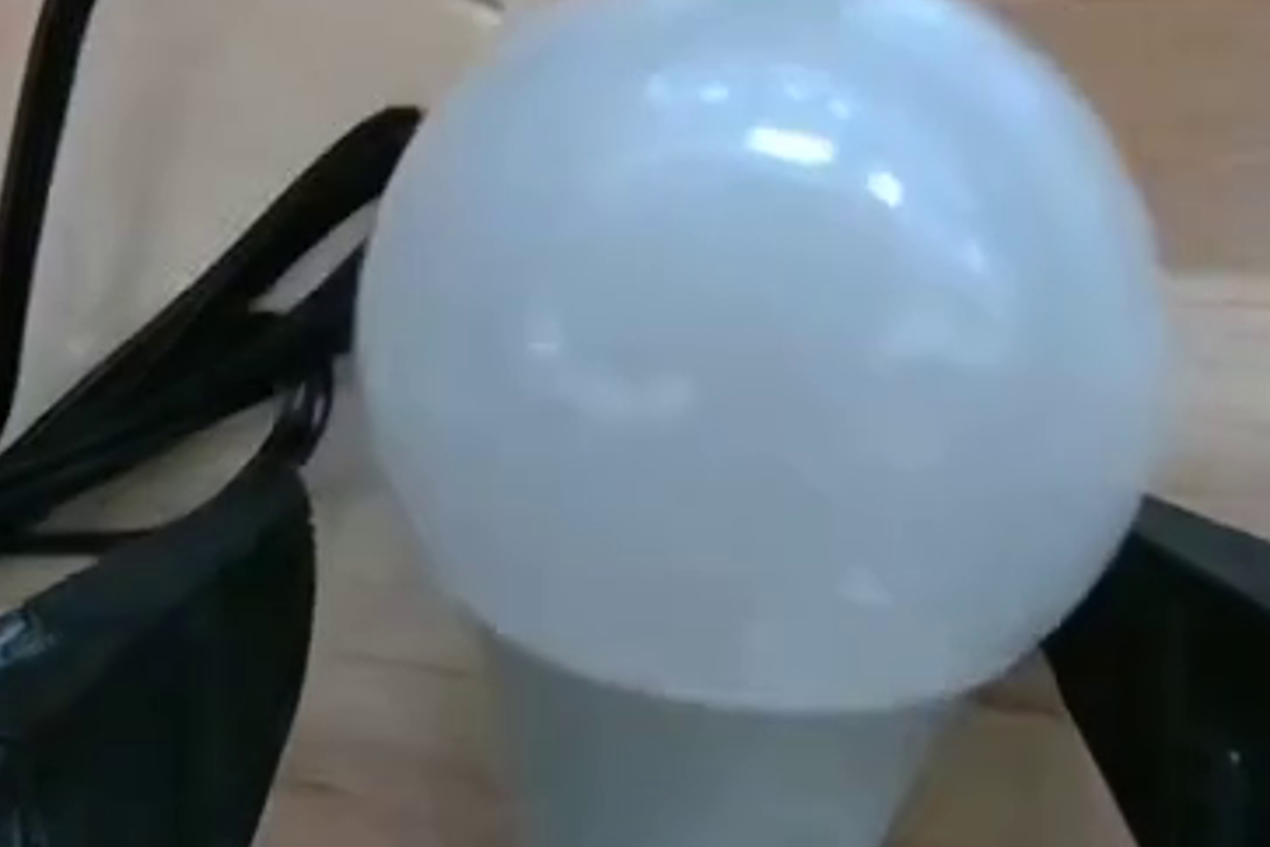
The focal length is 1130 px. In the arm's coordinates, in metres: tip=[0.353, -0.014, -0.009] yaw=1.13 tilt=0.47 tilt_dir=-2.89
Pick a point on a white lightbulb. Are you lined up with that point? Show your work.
White lightbulb: at (764, 383)
Spot straight below the gripper: (684, 508)
Error right in the image ≈ 0.013 m
Error up in the image ≈ 0.015 m
Image right, in the arm's axes = (cos(yaw), sin(yaw)) = (cos(1.13), sin(1.13)) = (0.427, 0.904)
Image up, in the arm's axes = (-sin(yaw), cos(yaw)) = (-0.904, 0.427)
Move = error right × image right + error up × image up = 0.013 × (0.427, 0.904) + 0.015 × (-0.904, 0.427) = (-0.008, 0.018) m
Goal = tip + move = (0.353, -0.014) + (-0.008, 0.018) = (0.345, 0.004) m
Distance to move = √((-0.008)² + 0.018²) = 0.01970 m
Lined up (within 0.02 m)? 0.01970 < 0.02, so yes
